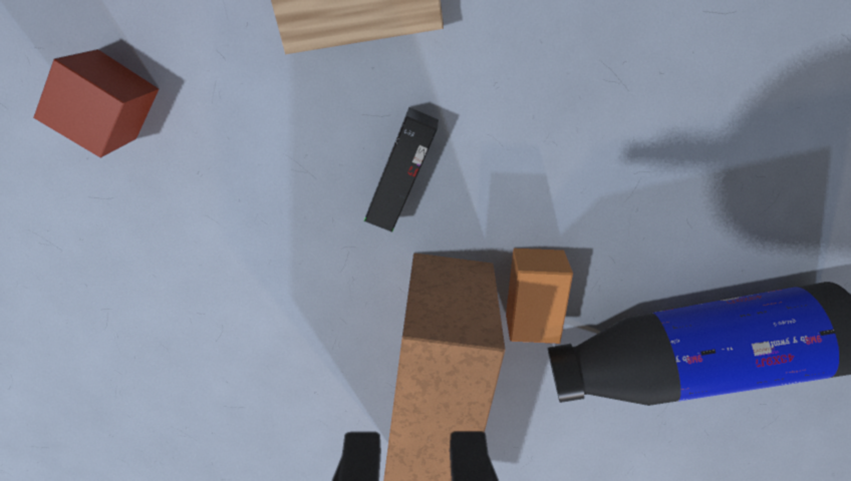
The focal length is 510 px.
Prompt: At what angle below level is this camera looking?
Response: 62°

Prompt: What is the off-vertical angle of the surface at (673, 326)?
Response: 11°

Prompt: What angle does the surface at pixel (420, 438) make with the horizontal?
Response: 0°

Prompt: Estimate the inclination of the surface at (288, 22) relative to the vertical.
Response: 90°

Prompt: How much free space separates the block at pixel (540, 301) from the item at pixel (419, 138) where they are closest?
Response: 2.5 inches

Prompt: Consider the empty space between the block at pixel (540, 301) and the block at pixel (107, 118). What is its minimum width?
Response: 7.5 inches

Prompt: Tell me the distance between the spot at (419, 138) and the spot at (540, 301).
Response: 4.0 inches

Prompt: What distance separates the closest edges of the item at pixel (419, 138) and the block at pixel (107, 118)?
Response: 4.4 inches

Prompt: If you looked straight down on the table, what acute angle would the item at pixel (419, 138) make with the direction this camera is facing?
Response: 18°

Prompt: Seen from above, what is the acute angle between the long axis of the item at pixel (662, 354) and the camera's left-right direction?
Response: 15°

